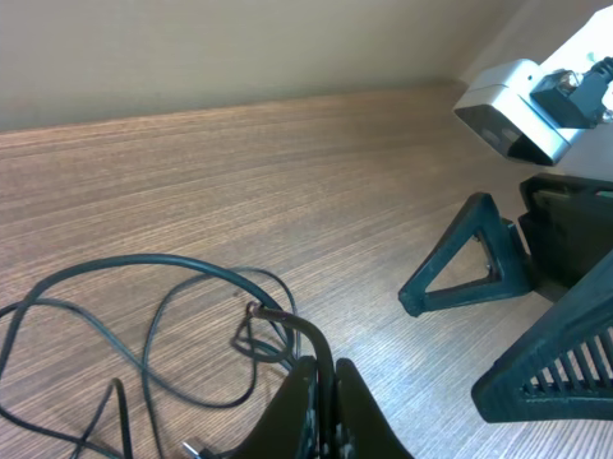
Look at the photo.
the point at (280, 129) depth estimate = 21.7 inches
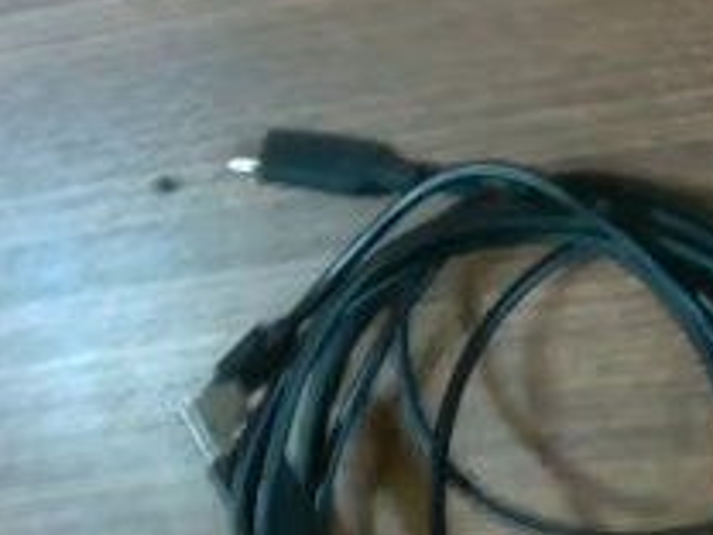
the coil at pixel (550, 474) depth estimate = 8.9 inches
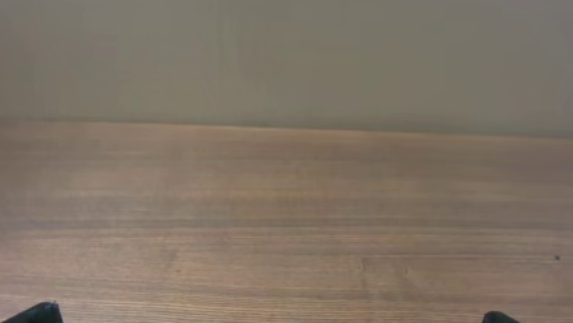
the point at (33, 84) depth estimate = 24.1 inches
